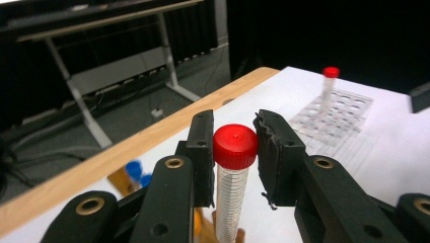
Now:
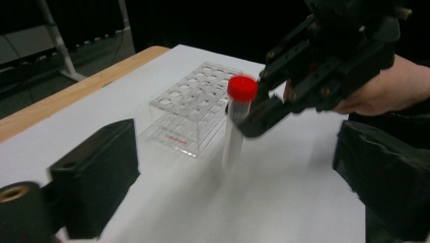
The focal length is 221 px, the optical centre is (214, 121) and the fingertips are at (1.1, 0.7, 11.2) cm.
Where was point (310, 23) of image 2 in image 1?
out of view
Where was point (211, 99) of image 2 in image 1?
[343, 125]
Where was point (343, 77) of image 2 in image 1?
out of view
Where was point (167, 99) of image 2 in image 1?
[300, 122]
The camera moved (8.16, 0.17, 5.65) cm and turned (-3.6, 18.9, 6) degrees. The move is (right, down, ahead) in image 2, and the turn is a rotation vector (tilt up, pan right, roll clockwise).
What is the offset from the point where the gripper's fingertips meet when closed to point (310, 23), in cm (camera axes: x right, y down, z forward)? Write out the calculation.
Same point in image 1: out of view, so can't triangulate
Estimated depth ≈ 19.7 cm
Right of the camera ≈ 8.7 cm
Down from the camera ≈ -8.8 cm
From the fingertips = (right, down, depth) − fingertips = (8.7, -8.8, 19.7) − (1.1, 0.7, 11.2) = (7.6, -9.5, 8.5) cm
Would closing now pinch that exact spot? no
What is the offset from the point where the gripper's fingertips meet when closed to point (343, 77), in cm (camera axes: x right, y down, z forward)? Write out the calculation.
Same point in image 1: out of view, so can't triangulate
Estimated depth ≈ 15.5 cm
Right of the camera ≈ 9.2 cm
Down from the camera ≈ -3.1 cm
From the fingertips = (right, down, depth) − fingertips = (9.2, -3.1, 15.5) − (1.1, 0.7, 11.2) = (8.1, -3.8, 4.3) cm
Would closing now pinch that exact spot? no
